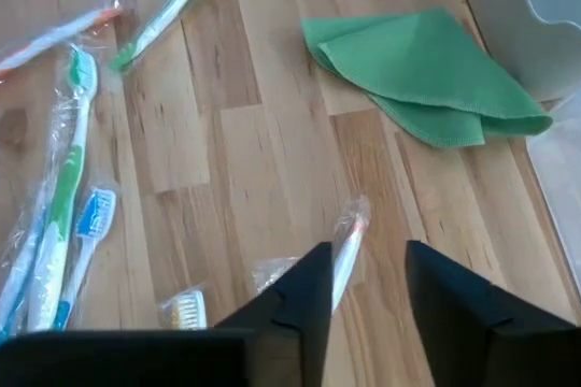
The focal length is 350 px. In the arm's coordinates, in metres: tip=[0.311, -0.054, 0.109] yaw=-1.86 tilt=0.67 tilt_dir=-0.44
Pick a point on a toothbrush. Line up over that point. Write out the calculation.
Toothbrush: pixel (46, 285)
Where the gripper would land: (335, 277)
Offset right in the image ≈ -0.155 m
Offset up in the image ≈ -0.009 m
Image right, in the arm's axes = (cos(yaw), sin(yaw)) = (cos(-1.86), sin(-1.86)) = (-0.285, -0.958)
Image up, in the arm's axes = (-sin(yaw), cos(yaw)) = (0.958, -0.285)
Move = offset right * image right + offset up * image up = -0.155 * (-0.285, -0.958) + (-0.009) * (0.958, -0.285) = (0.036, 0.151) m
New position = tip + move = (0.311, -0.054) + (0.036, 0.151) = (0.347, 0.097) m
Distance to move = sqrt(0.036^2 + 0.151^2) = 0.155 m
Lined up before moving (within 0.02 m)? 0.155 >= 0.02, so no
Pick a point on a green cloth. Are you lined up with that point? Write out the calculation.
Green cloth: pixel (407, 57)
Where the gripper would land: (335, 277)
Offset right in the image ≈ 0.052 m
Offset up in the image ≈ 0.163 m
Image right, in the arm's axes = (cos(yaw), sin(yaw)) = (cos(-1.86), sin(-1.86)) = (-0.285, -0.958)
Image up, in the arm's axes = (-sin(yaw), cos(yaw)) = (0.958, -0.285)
Move = offset right * image right + offset up * image up = 0.052 * (-0.285, -0.958) + 0.163 * (0.958, -0.285) = (0.141, -0.096) m
New position = tip + move = (0.311, -0.054) + (0.141, -0.096) = (0.452, -0.150) m
Distance to move = sqrt(0.141^2 + (-0.096)^2) = 0.171 m
Lined up (within 0.02 m)? 0.171 >= 0.02, so no
